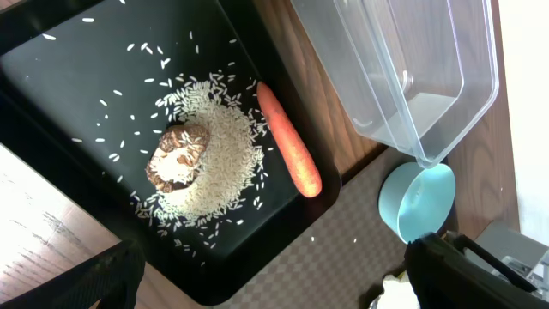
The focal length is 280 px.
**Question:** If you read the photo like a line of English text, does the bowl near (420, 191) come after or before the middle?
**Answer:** after

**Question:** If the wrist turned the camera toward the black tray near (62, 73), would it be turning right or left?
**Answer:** left

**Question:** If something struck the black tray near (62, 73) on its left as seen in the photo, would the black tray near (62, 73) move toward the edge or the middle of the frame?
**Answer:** the middle

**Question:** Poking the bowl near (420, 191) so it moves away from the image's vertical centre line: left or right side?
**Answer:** left

